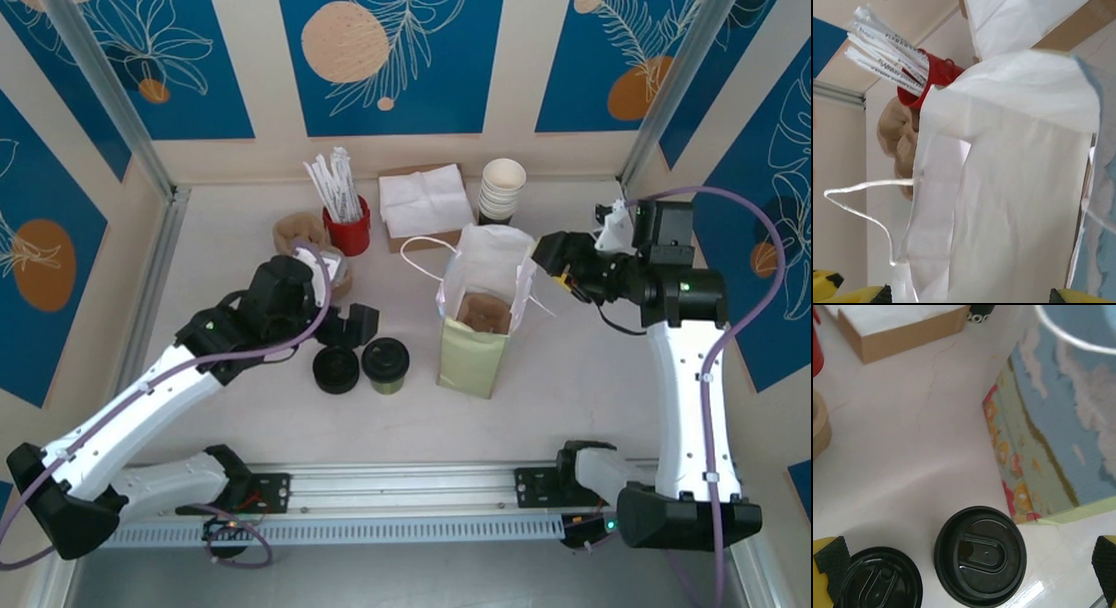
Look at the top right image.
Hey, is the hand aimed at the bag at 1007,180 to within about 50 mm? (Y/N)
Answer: N
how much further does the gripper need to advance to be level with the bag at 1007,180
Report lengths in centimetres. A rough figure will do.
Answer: Looks like 19 cm.
